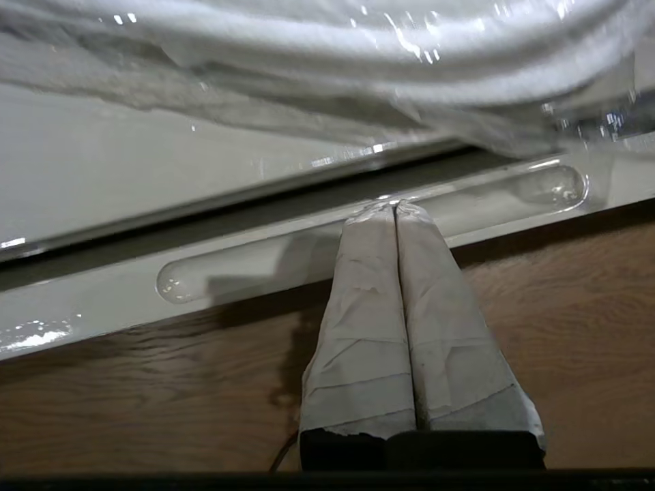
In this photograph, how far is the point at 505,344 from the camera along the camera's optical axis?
647 mm

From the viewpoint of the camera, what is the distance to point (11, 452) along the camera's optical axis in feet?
2.216

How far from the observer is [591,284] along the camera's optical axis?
0.643m

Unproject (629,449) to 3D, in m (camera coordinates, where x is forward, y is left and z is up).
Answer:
(0.631, -0.462, -0.312)

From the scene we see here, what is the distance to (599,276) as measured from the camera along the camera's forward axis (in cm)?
64.3

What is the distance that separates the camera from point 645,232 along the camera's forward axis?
64.1 centimetres

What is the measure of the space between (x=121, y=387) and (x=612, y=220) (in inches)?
31.16

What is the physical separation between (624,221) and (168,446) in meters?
0.777

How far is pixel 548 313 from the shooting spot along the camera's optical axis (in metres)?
0.645

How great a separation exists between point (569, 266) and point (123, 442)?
72.8 centimetres

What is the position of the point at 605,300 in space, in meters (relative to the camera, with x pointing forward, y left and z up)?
(0.641, -0.428, -0.085)

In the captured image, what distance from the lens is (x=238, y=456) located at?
0.661 metres

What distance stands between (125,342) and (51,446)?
0.189 m

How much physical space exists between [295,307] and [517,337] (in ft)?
1.119

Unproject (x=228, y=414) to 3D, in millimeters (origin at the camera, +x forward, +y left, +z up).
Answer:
(664, 149, -255)

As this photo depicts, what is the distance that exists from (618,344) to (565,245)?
0.568 ft

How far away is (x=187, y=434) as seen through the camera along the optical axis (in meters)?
0.665

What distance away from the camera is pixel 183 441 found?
0.665 m
